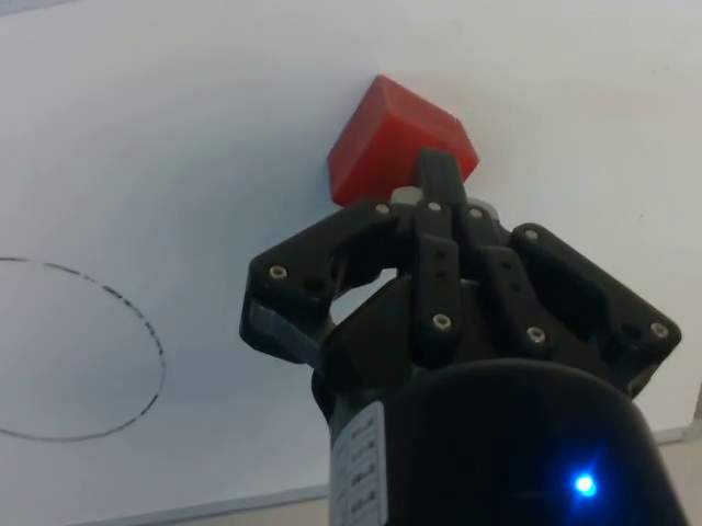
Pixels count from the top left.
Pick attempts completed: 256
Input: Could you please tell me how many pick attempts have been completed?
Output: 256 pick attempts have been completed.
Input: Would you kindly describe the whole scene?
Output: A black robotic gripper reaches over a white surface, with a red block near its fingertips. A dark curved line is drawn on the surface to the left, and a small blue light glows on the gripper's body.
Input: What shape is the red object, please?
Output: Roughly a cube
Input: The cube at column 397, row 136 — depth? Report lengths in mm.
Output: 280 mm
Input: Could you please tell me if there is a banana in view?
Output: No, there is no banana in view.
